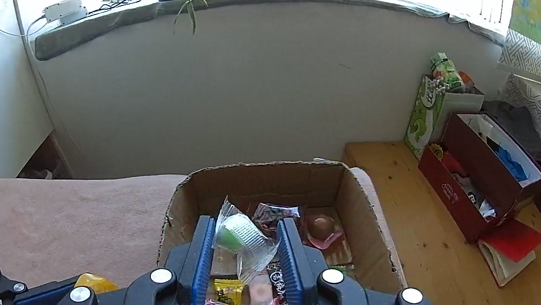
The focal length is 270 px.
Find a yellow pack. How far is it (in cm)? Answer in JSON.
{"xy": [91, 282], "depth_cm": 10.8}
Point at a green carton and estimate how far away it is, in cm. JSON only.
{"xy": [427, 112], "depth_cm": 63.7}
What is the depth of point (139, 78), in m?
0.661
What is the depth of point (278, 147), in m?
0.808
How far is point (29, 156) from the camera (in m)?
0.647
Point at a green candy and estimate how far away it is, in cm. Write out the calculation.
Pixel: (239, 236)
Edges: (217, 225), (265, 266)
Size in pixels = sqrt((265 - 217)**2 + (266 - 225)**2) = 63 px
Actual size ~ 2.8 cm
Distance from the camera = focal length * actual size / size in pixels = 270 * 2.8 / 63 = 12.0 cm
